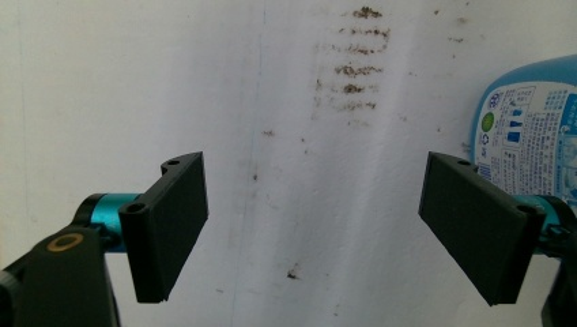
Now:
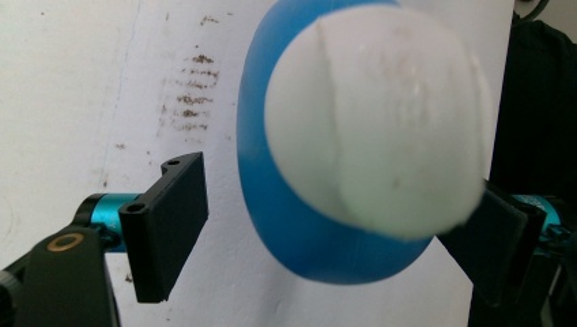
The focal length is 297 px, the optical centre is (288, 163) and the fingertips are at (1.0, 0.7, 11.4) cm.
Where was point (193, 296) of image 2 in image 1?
[363, 293]
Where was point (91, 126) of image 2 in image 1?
[232, 110]
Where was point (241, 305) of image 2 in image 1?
[417, 304]
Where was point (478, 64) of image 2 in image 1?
out of view
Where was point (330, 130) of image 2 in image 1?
out of view
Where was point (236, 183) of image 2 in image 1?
[412, 173]
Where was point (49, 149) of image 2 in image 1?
[188, 139]
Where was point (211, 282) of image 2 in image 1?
[383, 280]
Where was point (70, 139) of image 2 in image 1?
[209, 127]
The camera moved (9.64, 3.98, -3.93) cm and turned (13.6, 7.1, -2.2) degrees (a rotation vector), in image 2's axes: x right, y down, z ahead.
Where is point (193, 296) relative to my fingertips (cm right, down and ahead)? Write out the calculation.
In image 1: (363, 293)
Lens distortion: small
Without the rotation = (363, 293) rotated by (-13.6, -7.1, 2.2) degrees = (326, 387)
Disparity in x = 326 - 193 = 133 px
Pixels from centre = 326 - 288 = 38 px
Depth = (focal length * move right - pixels from centre * move ahead) / disparity = (297 * 9.64 - 38 * (-3.93)) / 133 = (2863.08 - (-149.34)) / 133 = 3012.42 / 133 = 22.6 cm
Right of the camera = (x - centre x) * depth / focal length = (193 - 288) * 22.6 / 297 = -7.2 cm
Down from the camera = (y - centre y) * depth / focal length = (296 - 163) * 22.6 / 297 = 10.1 cm
From the fingertips = (right, down, depth) - fingertips = (-7.2, 10.1, 22.6) - (1.0, 0.7, 11.4) = (-8.2, 9.4, 11.2) cm
Would closing now pinch that exact spot? no
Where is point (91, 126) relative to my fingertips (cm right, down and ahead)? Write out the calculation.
In image 1: (232, 110)
Lens distortion: small
Without the rotation = (232, 110) rotated by (-13.6, -7.1, 2.2) degrees = (195, 178)
Disparity in x = 195 - 91 = 104 px
Pixels from centre = 195 - 288 = -93 px
Depth = (focal length * move right - pixels from centre * move ahead) / disparity = (297 * 9.64 - (-93) * (-3.93)) / 104 = (2863.08 - 365.49) / 104 = 2497.59 / 104 = 24.0 cm
Right of the camera: about -16.1 cm
Down from the camera: about -3.1 cm
From the fingertips = (right, down, depth) - fingertips = (-16.1, -3.1, 24.0) - (1.0, 0.7, 11.4) = (-17.1, -3.8, 12.6) cm
Would closing now pinch that exact spot? no
